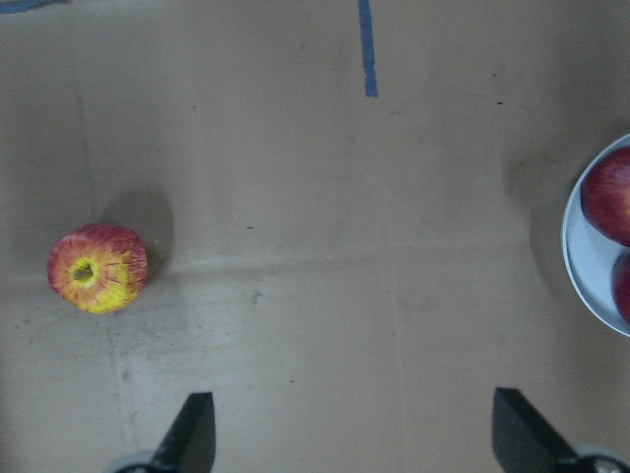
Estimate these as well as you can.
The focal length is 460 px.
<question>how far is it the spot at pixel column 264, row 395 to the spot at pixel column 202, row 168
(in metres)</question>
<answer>0.208 metres</answer>
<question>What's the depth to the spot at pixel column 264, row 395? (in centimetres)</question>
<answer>41.1 centimetres</answer>
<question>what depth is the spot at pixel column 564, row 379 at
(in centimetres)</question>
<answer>40.9 centimetres</answer>
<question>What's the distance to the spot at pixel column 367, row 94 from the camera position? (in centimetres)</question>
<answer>38.9 centimetres</answer>
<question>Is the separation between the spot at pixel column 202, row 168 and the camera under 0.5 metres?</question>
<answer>yes</answer>
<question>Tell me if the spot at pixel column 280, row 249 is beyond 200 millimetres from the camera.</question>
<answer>yes</answer>
